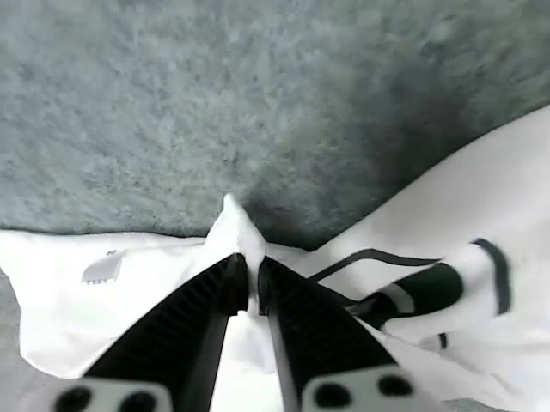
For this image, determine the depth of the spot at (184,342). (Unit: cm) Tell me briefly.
The estimated depth of the spot at (184,342) from the camera is 9.1 centimeters.
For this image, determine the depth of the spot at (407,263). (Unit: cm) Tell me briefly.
The estimated depth of the spot at (407,263) from the camera is 16.8 centimeters.
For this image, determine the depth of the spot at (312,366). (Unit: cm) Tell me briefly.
The estimated depth of the spot at (312,366) from the camera is 8.3 centimeters.
